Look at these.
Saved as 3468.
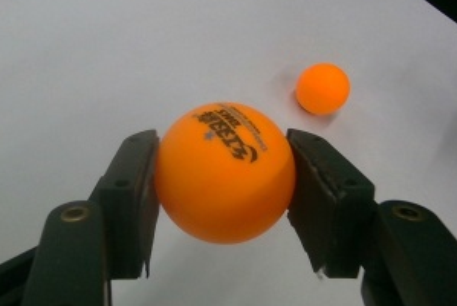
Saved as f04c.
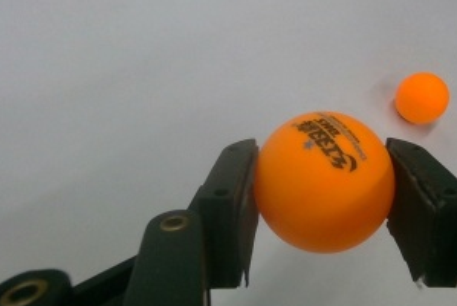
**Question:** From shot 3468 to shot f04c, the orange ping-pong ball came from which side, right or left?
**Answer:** Left.

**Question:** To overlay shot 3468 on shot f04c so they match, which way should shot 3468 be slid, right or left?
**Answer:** Right.

